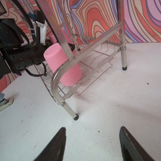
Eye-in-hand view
**Question:** Measure the sideways offset of the shiny silver dish rack at column 54, row 84 from the jaws. Tell me briefly.
**Answer:** From here, 7.0 cm left.

